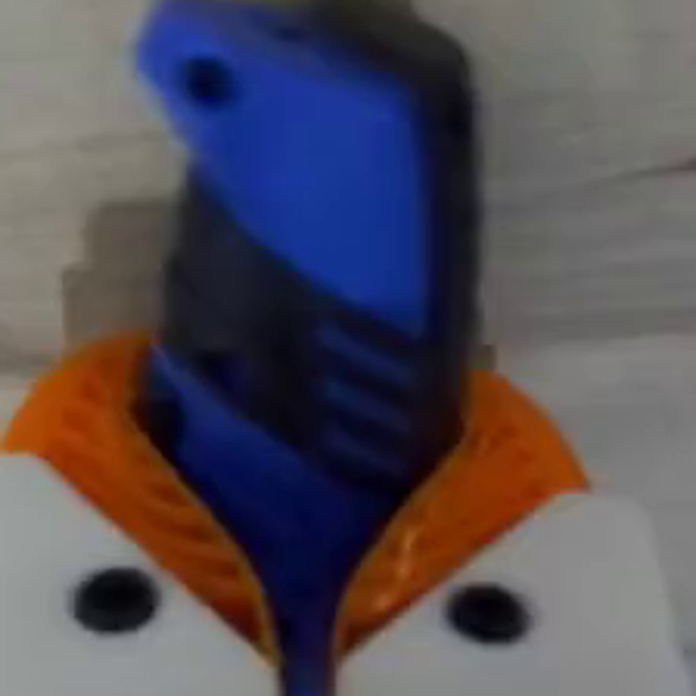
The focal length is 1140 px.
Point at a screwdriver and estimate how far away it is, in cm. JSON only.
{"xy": [309, 212], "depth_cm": 16.9}
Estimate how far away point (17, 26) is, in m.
0.168
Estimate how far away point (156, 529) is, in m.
0.165
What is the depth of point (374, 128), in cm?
16.4
